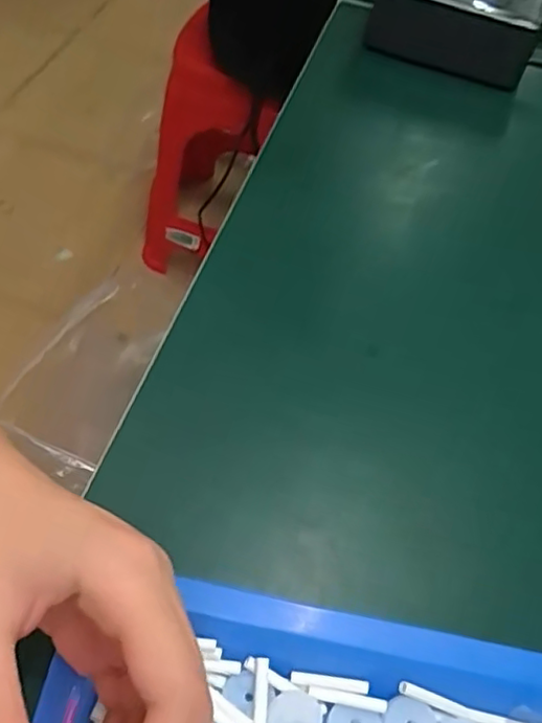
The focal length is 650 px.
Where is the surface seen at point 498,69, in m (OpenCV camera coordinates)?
(0.184, -0.232, 0.592)

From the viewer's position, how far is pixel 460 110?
0.570 metres

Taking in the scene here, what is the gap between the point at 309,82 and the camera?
556mm

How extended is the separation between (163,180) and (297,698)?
1.272 meters

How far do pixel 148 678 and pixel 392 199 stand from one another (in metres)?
0.402

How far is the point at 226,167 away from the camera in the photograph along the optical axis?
68.27 inches

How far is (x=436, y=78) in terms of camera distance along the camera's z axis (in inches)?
23.49

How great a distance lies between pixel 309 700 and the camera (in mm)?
233

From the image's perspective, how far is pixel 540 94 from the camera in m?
0.599

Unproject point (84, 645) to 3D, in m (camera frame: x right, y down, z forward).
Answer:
(-0.062, 0.094, 0.198)

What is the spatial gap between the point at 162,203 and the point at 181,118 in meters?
0.168

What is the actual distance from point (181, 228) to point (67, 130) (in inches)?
31.91

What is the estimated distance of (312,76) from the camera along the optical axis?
0.561m

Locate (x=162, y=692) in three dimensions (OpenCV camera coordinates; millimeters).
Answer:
(-29, 87, 156)

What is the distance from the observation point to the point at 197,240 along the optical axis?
137.6 cm

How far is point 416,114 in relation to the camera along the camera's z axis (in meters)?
0.556
